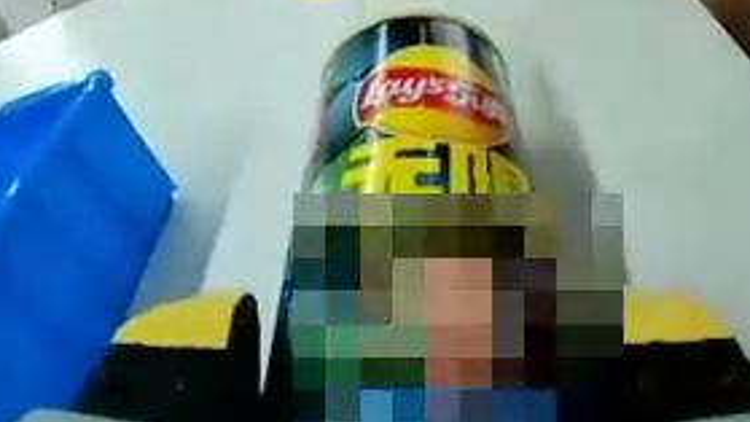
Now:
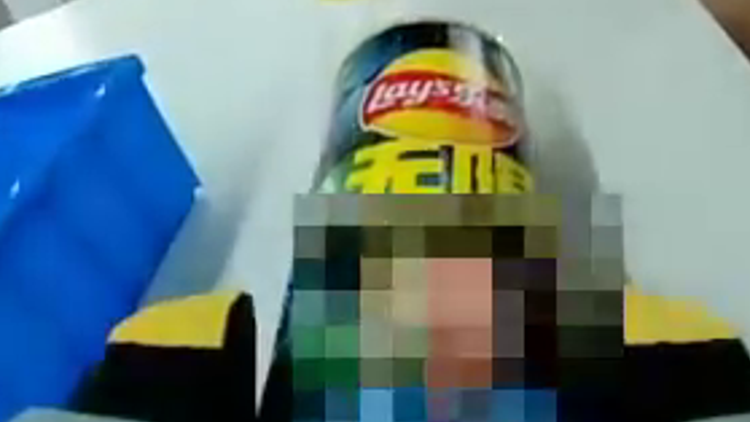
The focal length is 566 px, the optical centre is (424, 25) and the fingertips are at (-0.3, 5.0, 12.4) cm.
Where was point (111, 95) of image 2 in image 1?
[83, 111]
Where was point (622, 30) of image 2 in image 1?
[609, 17]
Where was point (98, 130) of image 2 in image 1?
[73, 146]
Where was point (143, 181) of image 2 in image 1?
[122, 191]
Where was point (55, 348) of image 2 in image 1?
[48, 356]
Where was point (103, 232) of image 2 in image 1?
[87, 241]
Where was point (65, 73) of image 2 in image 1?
[44, 92]
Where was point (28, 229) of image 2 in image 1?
[17, 244]
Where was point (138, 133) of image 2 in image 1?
[113, 146]
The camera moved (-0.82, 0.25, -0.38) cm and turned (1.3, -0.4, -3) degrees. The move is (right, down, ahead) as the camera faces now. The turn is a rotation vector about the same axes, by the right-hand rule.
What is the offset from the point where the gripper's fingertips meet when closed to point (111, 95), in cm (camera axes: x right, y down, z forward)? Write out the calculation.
In image 1: (83, 111)
Lens distortion: too large to triangulate
Estimated depth ≈ 20.6 cm
Right of the camera ≈ -12.9 cm
Down from the camera ≈ 2.9 cm
Offset = (right, down, depth) - fingertips = (-12.9, 2.9, 20.6) - (-0.3, 5.0, 12.4) = (-12.6, -2.1, 8.2) cm
Between the fingers? no
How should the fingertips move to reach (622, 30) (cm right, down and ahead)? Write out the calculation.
In image 1: (609, 17)
Lens distortion: too large to triangulate
Estimated depth ≈ 26.9 cm
Right of the camera ≈ 9.8 cm
Down from the camera ≈ 0.3 cm
Offset = (right, down, depth) - fingertips = (9.8, 0.3, 26.9) - (-0.3, 5.0, 12.4) = (10.1, -4.7, 14.5) cm
Between the fingers? no
